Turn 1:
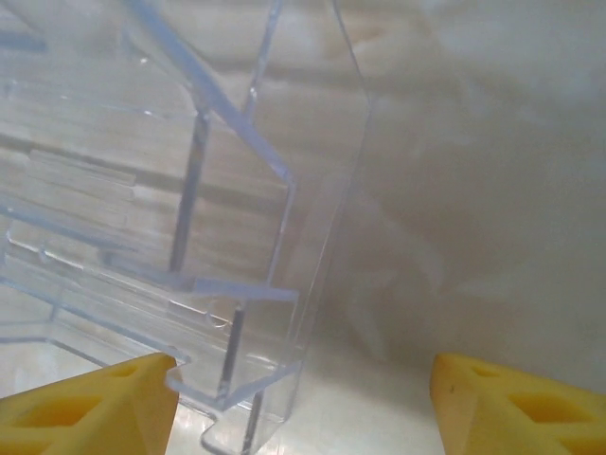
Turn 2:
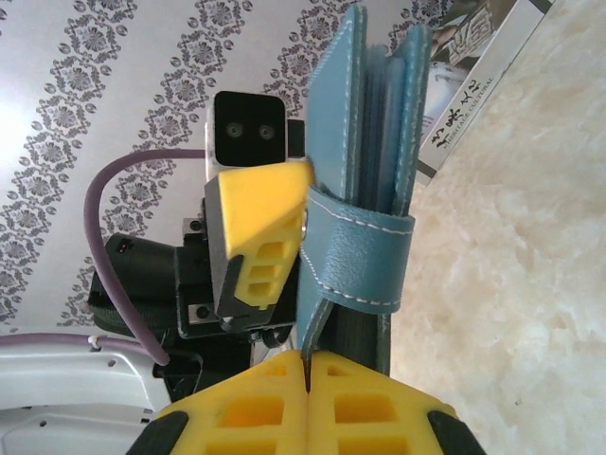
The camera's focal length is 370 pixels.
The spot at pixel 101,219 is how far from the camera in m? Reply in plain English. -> The depth is 0.596m.
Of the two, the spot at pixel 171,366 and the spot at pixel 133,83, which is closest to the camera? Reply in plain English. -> That's the spot at pixel 171,366.
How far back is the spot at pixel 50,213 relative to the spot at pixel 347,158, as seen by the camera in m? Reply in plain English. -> Just about 0.506m.
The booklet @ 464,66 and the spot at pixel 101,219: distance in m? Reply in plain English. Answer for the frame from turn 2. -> ~0.575m
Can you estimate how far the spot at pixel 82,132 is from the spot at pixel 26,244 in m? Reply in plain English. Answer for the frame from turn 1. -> roughly 0.052m
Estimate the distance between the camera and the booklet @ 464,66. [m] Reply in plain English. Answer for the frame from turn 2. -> Close to 0.465m.
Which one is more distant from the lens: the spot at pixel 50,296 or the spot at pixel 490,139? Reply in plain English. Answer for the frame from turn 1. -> It's the spot at pixel 50,296.
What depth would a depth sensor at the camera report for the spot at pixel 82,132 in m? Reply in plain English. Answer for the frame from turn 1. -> The depth is 0.142m.
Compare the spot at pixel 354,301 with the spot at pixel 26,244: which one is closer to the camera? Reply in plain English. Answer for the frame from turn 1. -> Looks like the spot at pixel 354,301.
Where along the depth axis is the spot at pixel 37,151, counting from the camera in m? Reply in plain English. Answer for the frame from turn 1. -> The camera is 0.149m from the spot at pixel 37,151.
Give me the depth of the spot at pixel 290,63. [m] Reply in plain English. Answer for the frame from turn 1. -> 0.118m.
